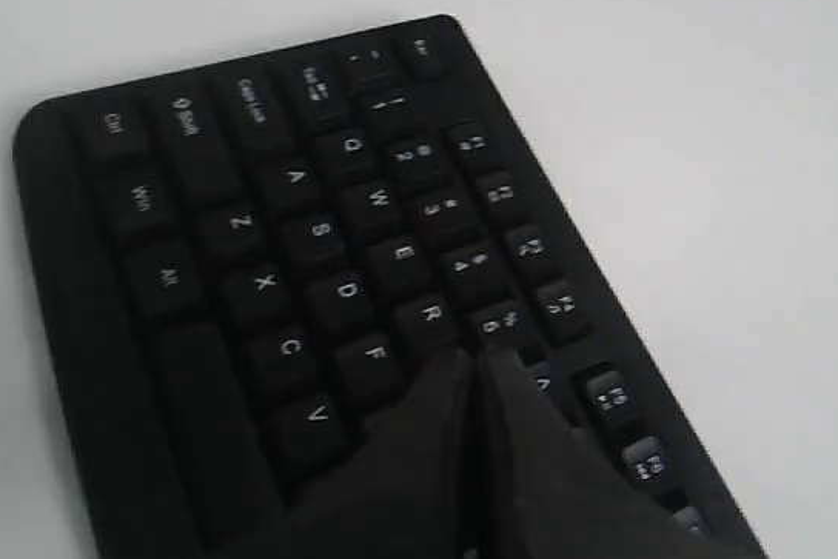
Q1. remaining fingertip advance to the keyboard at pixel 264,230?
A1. 9.3 cm

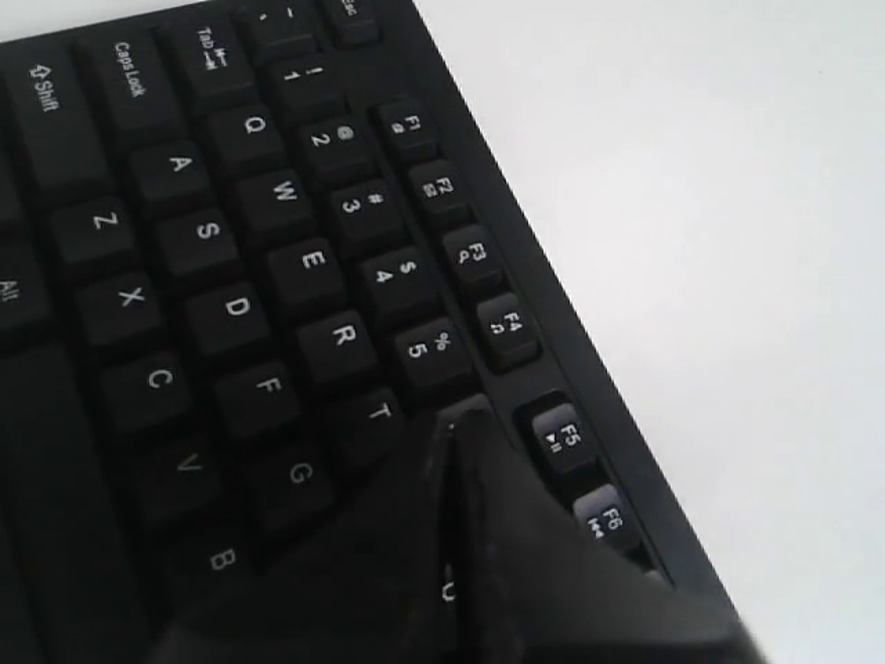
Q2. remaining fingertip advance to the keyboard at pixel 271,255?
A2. 4.6 cm

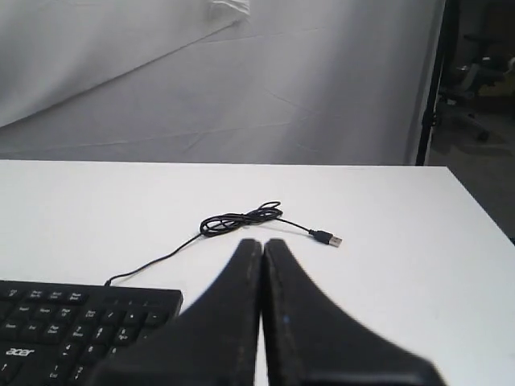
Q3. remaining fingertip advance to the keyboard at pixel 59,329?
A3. 17.7 cm

